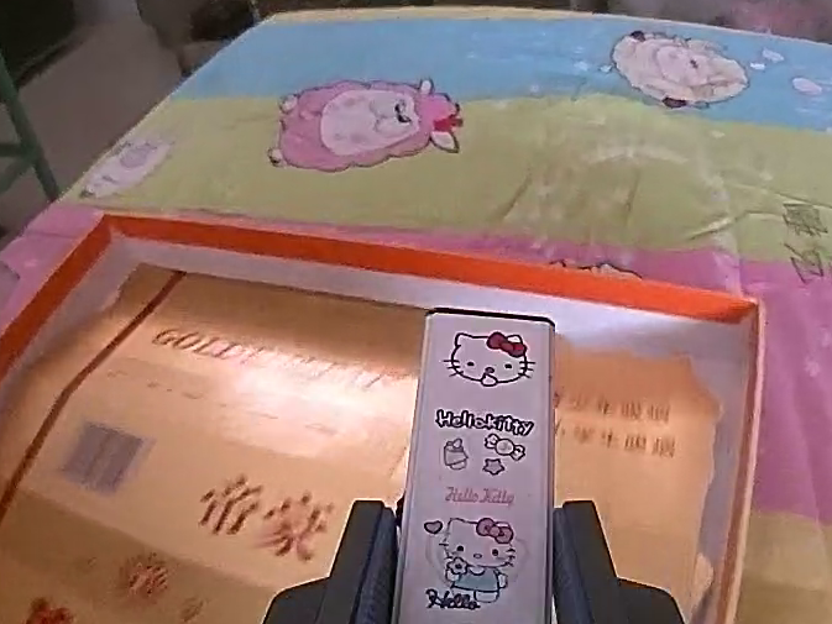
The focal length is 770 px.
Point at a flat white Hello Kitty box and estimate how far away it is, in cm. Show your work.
Pixel: (479, 531)
Edges: (400, 526), (549, 532)
Apparent span = sqrt((549 - 400)**2 + (532 - 526)**2) = 149 px
Real span ~ 2.3 cm
Distance from the camera = focal length * real span / apparent span = 770 * 2.3 / 149 = 11.9 cm
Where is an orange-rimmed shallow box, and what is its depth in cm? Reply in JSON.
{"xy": [742, 457], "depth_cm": 22.3}
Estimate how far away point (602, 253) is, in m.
0.335
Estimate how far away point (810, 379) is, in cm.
27.3
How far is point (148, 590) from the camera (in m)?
0.229
